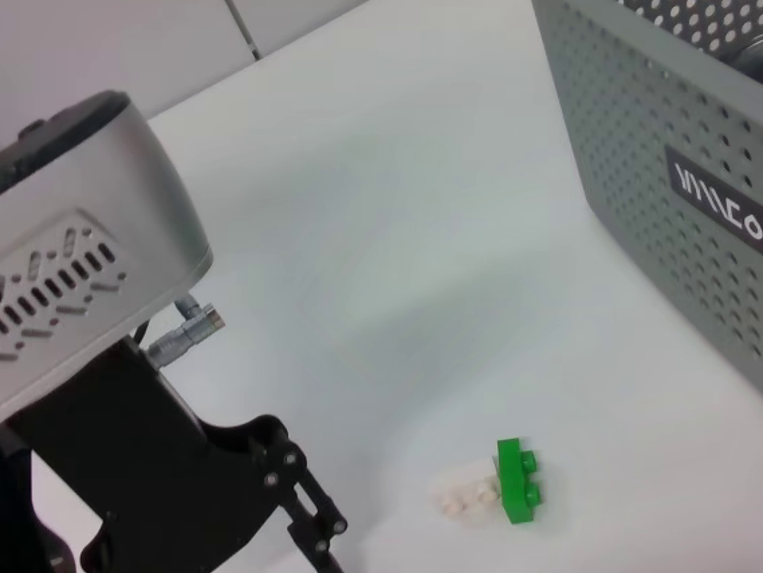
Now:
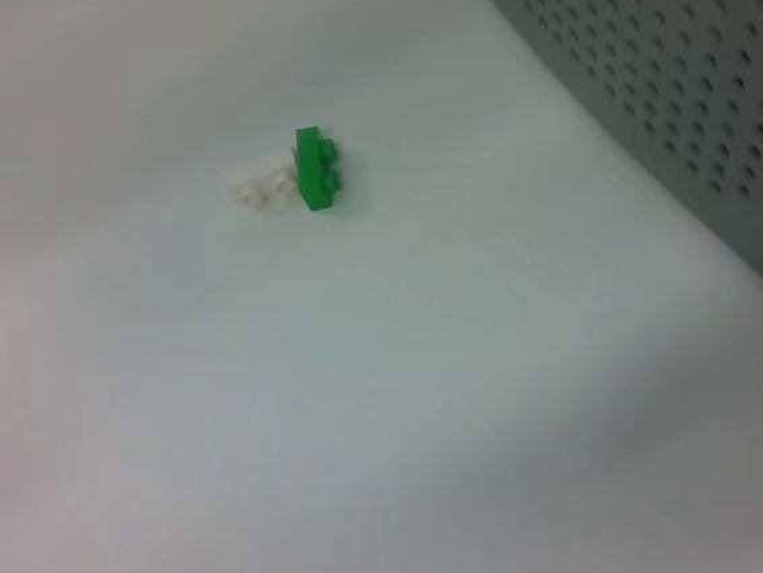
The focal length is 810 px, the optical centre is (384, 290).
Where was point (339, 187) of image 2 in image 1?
[541, 500]
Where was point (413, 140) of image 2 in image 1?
[617, 454]
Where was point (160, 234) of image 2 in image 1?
[358, 538]
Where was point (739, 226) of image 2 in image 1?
out of view
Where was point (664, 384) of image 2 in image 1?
out of view
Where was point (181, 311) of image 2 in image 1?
out of view
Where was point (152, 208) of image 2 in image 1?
[351, 511]
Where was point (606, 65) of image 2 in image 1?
out of view
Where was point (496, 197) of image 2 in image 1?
[716, 523]
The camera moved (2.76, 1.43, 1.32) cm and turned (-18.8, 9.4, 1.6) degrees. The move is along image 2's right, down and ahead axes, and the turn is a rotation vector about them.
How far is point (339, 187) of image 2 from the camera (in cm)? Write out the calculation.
Match in image 1: (541, 500)
Lens distortion: small
With the camera's turn undone = (541, 500) rotated by (18.8, -9.4, -1.6) degrees = (404, 225)
Shift in x = 404 - 339 = 65 px
Pixels from centre = 404 - 384 = 20 px
Depth = (focal length × move right - pixels from centre × move ahead) / shift = (810 × 2.76 - 20 × 1.32) / 65 = (2235.6 - 26.4) / 65 = 2209.2 / 65 = 34.0 cm
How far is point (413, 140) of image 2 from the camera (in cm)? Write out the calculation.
Match in image 1: (617, 454)
Lens distortion: small
With the camera's turn undone = (617, 454) rotated by (18.8, -9.4, -1.6) degrees = (476, 179)
Shift in x = 476 - 413 = 63 px
Pixels from centre = 476 - 384 = 92 px
Depth = (focal length × move right - pixels from centre × move ahead) / shift = (810 × 2.76 - 92 × 1.32) / 63 = (2235.6 - 121.44) / 63 = 2114.16 / 63 = 33.6 cm
